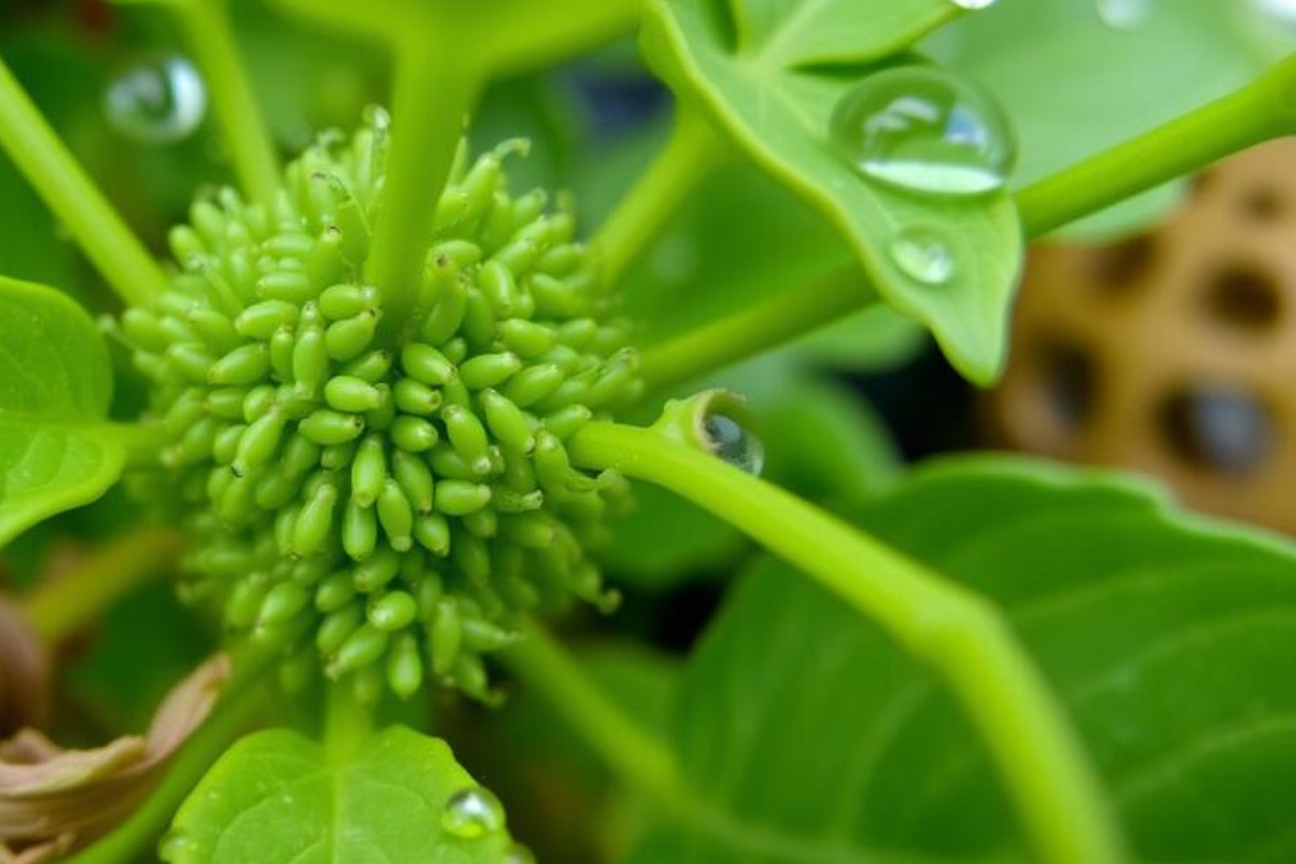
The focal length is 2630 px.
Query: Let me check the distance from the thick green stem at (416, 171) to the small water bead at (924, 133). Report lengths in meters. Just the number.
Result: 0.02
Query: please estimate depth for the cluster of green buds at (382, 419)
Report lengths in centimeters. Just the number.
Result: 9
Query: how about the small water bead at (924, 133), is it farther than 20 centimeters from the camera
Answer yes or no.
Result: no
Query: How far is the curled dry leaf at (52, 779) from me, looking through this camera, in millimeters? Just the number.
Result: 85
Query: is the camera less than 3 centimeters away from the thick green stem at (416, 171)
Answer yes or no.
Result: no
